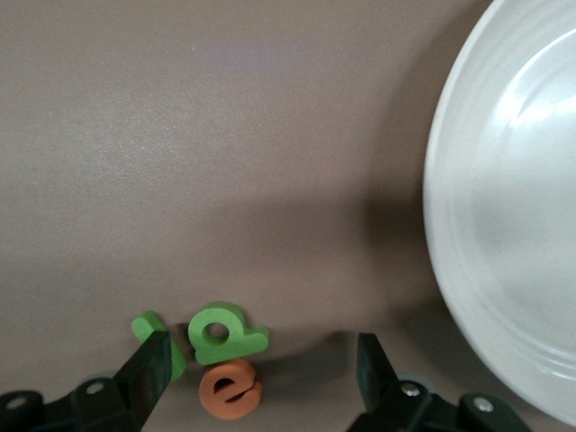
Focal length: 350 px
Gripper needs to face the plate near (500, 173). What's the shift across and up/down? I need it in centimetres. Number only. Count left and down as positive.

-10, -8

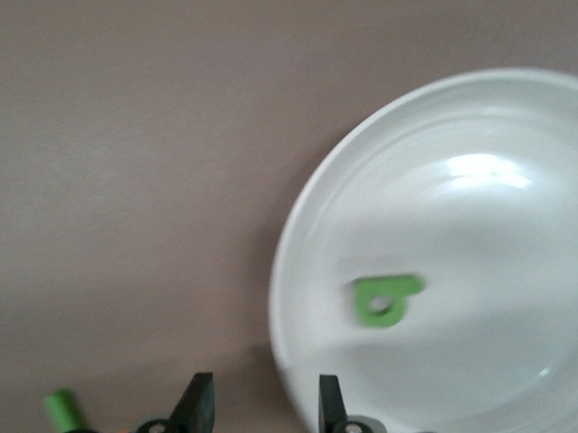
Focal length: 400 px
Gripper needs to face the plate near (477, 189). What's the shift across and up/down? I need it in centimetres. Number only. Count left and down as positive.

-10, -9

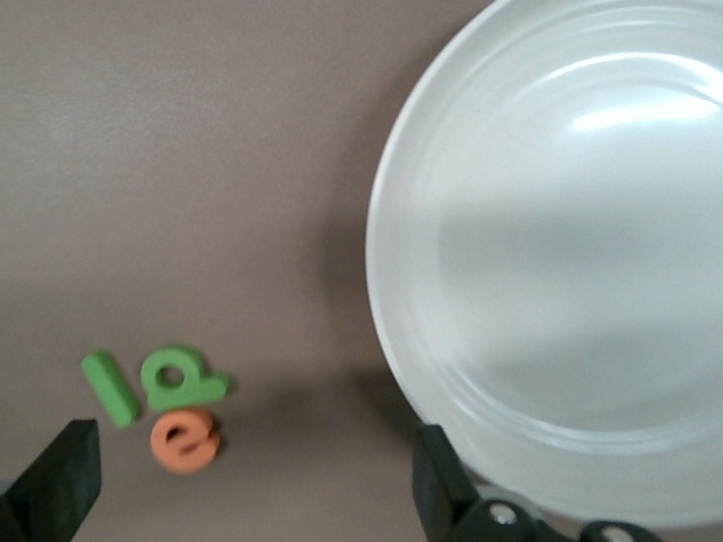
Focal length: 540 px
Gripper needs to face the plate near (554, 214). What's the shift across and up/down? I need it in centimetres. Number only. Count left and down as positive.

-11, -7

